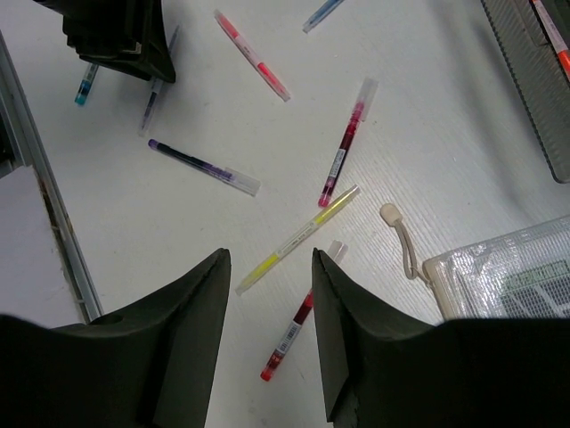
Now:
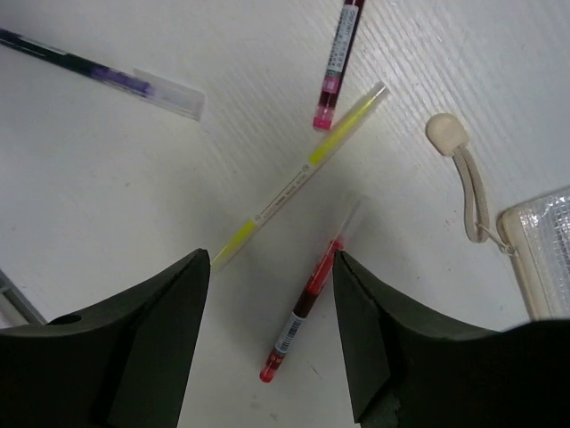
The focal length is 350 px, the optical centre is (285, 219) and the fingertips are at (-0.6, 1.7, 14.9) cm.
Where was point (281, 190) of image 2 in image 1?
[296, 236]
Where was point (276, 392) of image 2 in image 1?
[271, 394]
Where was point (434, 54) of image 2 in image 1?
[383, 175]
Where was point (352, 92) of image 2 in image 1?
[340, 189]
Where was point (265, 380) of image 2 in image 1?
[265, 378]
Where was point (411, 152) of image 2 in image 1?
[371, 223]
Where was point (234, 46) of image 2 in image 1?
[281, 163]
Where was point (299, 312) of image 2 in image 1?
[297, 319]
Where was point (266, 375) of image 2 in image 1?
[266, 374]
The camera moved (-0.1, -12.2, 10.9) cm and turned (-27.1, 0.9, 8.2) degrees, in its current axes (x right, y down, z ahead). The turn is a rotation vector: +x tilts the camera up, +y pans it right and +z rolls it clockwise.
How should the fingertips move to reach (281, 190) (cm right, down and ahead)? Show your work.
Same point in image 1: (296, 236)
Lens distortion: small
Corrected for the turn = (296, 236) rotated by (27.1, -0.9, -8.2) degrees = (281, 60)
Parallax in y = 60 − 190 = -130 px
Pixels from centre = 60 − 219 = -159 px
Depth = (focal length × move down − pixels from centre × move ahead) ÷ parallax = (350 × (-12.2) − (-159) × 10.9) ÷ (-130) = (-4270 − (-1733.1)) ÷ (-130) = -2536.9 ÷ (-130) = 19.5 cm
Right of the camera = (x − centre x) × depth ÷ focal length = (281 − 285) × 19.5 ÷ 350 = -0.2 cm
Down from the camera = (y − centre y) × depth ÷ focal length = (190 − 219) × 19.5 ÷ 350 = -1.6 cm
From the fingertips = (right, down, depth) − fingertips = (-0.2, -1.6, 19.5) − (-0.6, 1.7, 14.9) = (0.4, -3.3, 4.6) cm
Between the fingers? no
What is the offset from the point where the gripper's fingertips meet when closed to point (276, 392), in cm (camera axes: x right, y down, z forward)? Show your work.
Same point in image 1: (271, 394)
Lens distortion: small
Corrected for the turn = (271, 394) rotated by (27.1, -0.9, -8.2) degrees = (278, 217)
Parallax in y = 217 − 392 = -175 px
Pixels from centre = 217 − 219 = -2 px
Depth = (focal length × move down − pixels from centre × move ahead) ÷ parallax = (350 × (-12.2) − (-2) × 10.9) ÷ (-175) = (-4270 − (-21.8)) ÷ (-175) = -4248.2 ÷ (-175) = 24.3 cm
Right of the camera = (x − centre x) × depth ÷ focal length = (276 − 285) × 24.3 ÷ 350 = -0.6 cm
Down from the camera = (y − centre y) × depth ÷ focal length = (392 − 219) × 24.3 ÷ 350 = 12.0 cm
From the fingertips = (right, down, depth) − fingertips = (-0.6, 12.0, 24.3) − (-0.6, 1.7, 14.9) = (0.0, 10.3, 9.4) cm
Between the fingers? no
